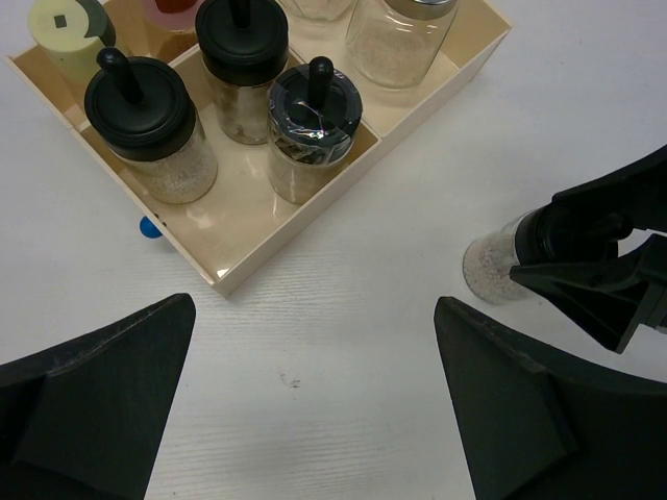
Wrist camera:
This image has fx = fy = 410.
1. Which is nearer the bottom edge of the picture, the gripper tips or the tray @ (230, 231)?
the gripper tips
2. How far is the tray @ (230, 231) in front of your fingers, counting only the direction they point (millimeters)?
about 154 millimetres
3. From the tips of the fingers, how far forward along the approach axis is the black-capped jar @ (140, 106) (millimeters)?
about 141 millimetres
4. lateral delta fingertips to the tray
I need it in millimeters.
79 millimetres to the left
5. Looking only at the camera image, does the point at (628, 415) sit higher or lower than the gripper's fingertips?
lower
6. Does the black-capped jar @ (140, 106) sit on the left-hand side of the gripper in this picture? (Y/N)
Y
